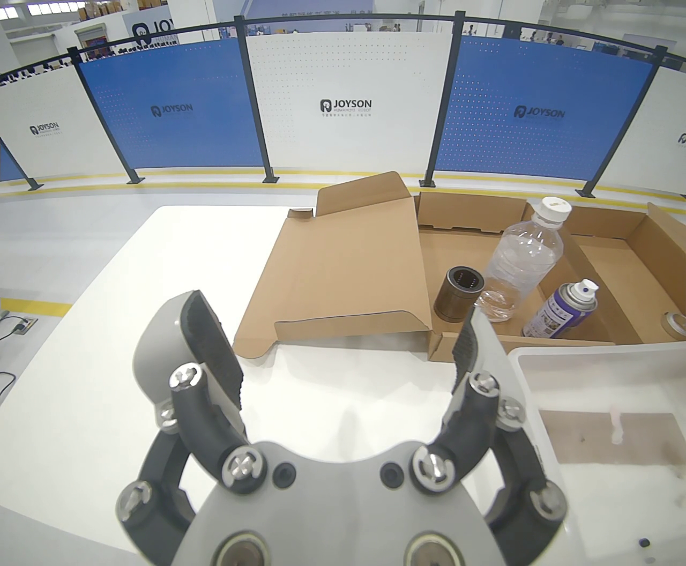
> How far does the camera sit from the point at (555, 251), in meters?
0.28 meters
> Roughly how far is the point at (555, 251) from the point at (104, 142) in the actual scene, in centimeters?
368 centimeters
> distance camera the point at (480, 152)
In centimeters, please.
214 centimeters
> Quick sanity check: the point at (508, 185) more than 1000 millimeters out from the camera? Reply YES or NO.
YES
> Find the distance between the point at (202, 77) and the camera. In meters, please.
1.92 meters
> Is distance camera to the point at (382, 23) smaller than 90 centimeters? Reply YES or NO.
NO
